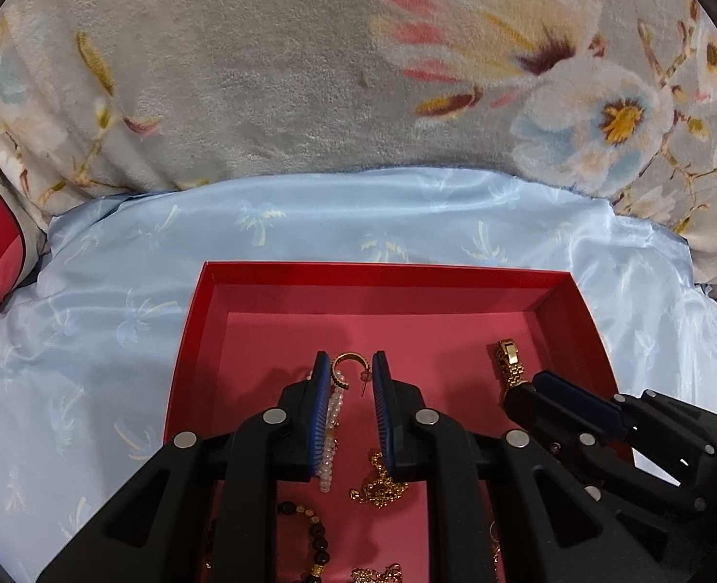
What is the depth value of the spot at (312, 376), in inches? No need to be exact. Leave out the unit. 4
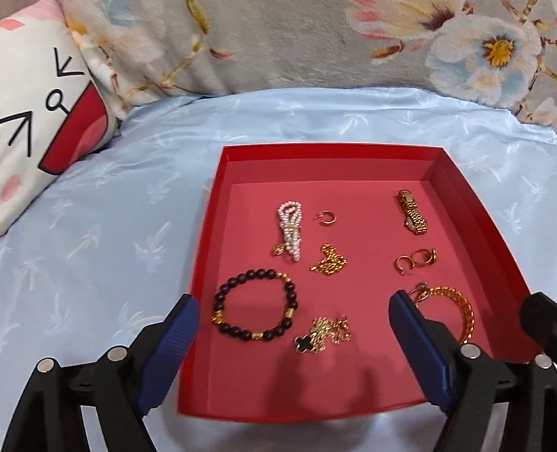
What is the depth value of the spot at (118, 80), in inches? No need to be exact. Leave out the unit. 16
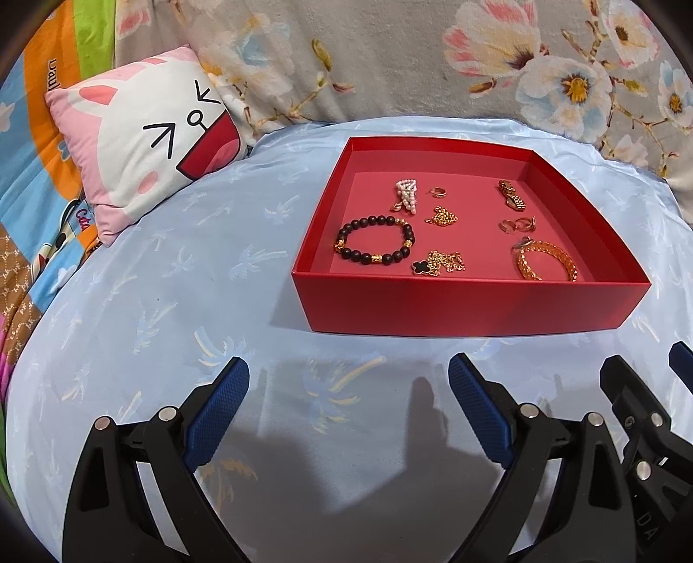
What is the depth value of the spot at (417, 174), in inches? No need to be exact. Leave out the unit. 12
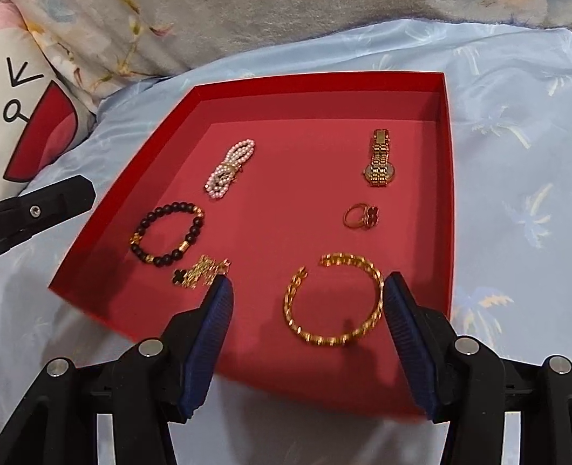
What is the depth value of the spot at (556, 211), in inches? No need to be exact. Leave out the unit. 7
